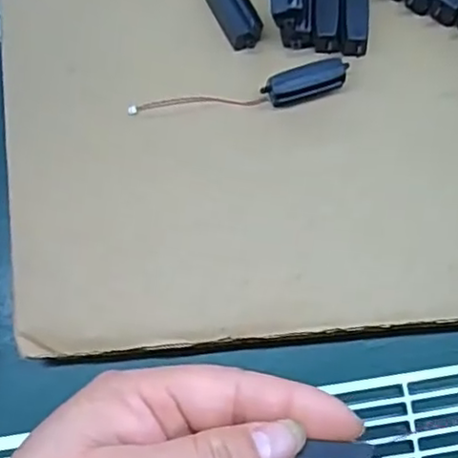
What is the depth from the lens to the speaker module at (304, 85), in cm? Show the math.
Edge pixels: (260, 92), (348, 65)
Physical span across the view ~ 3.3 cm
Apparent span = sqrt((348 - 260)**2 + (92 - 65)**2) = 92 px
Focal length ~ 640 px
Depth = focal length * physical span / apparent span = 640 * 3.3 / 92 = 23.0 cm
